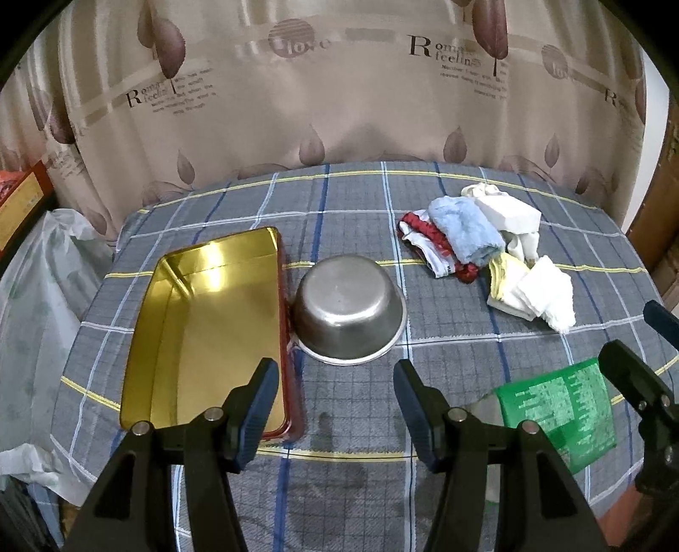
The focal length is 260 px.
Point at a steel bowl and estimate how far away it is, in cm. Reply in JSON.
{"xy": [350, 315], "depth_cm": 22.7}
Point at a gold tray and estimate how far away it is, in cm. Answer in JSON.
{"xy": [213, 305], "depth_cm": 29.4}
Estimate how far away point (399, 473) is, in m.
0.17
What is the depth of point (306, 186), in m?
0.43
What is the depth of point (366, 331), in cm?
23.1
